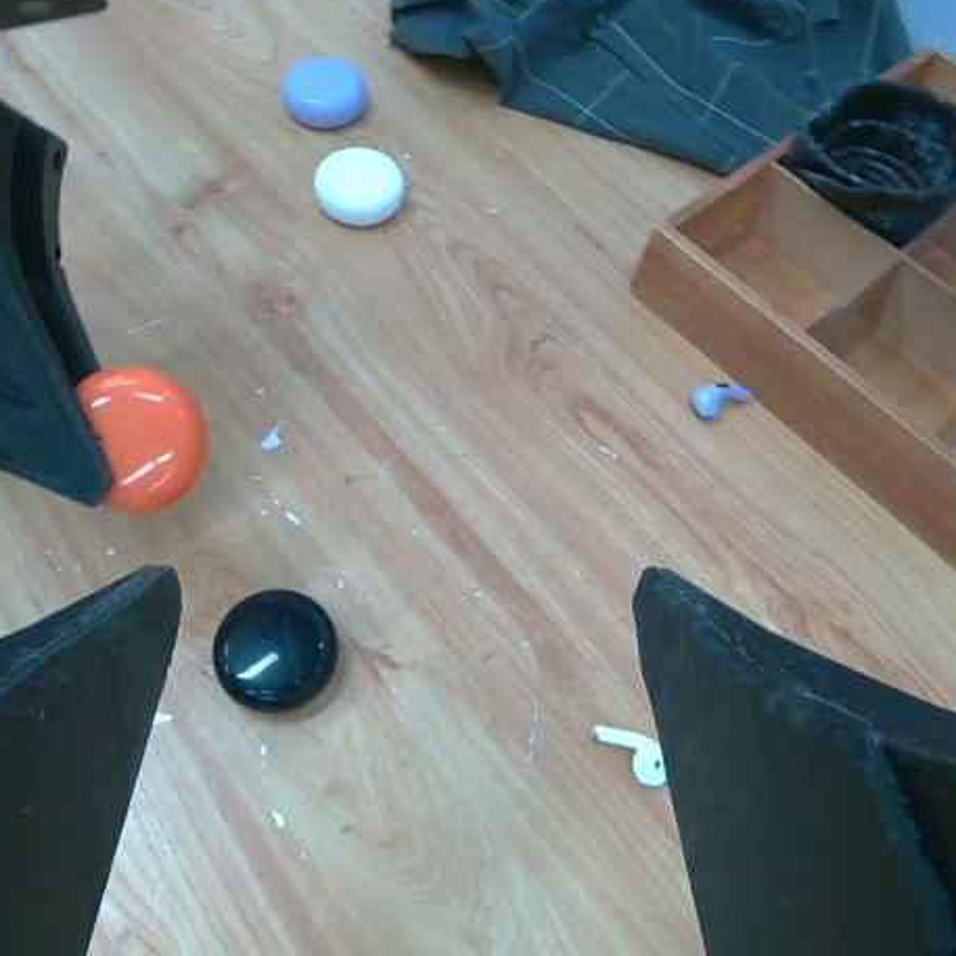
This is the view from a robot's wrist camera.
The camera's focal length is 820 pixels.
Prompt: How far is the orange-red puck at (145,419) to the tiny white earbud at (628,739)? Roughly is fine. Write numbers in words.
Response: two hundred nineteen millimetres

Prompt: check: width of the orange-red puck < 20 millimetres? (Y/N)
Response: N

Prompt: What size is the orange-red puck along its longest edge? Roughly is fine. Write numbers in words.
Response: forty-six millimetres

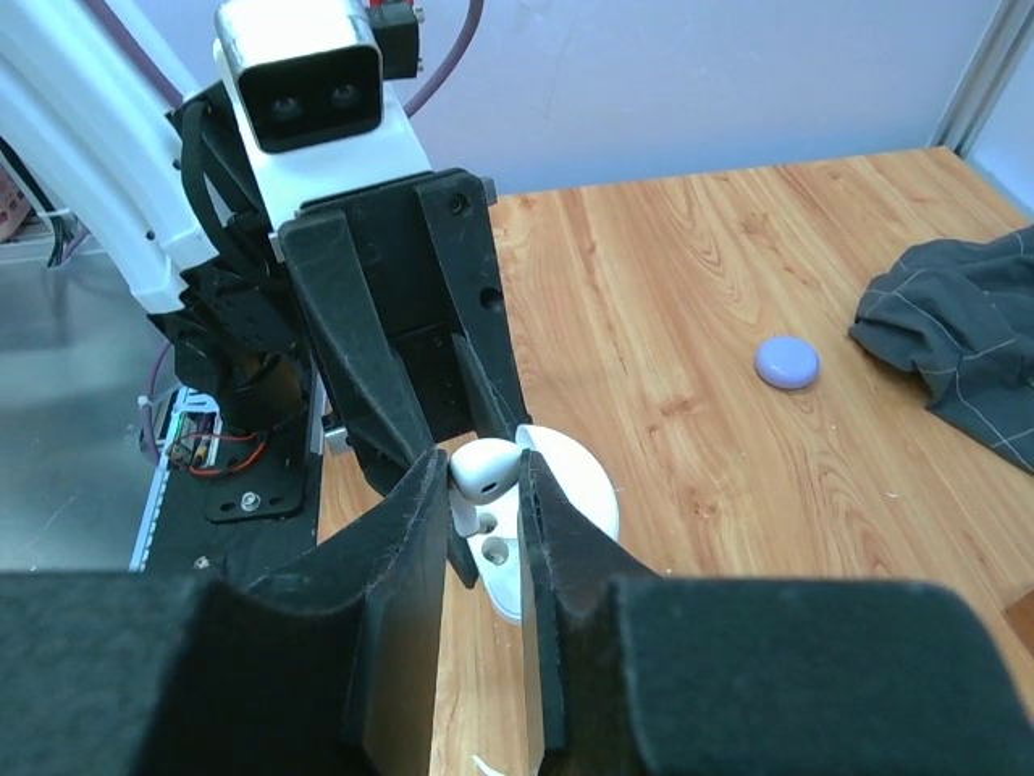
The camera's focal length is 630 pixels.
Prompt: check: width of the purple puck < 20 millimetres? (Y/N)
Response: N

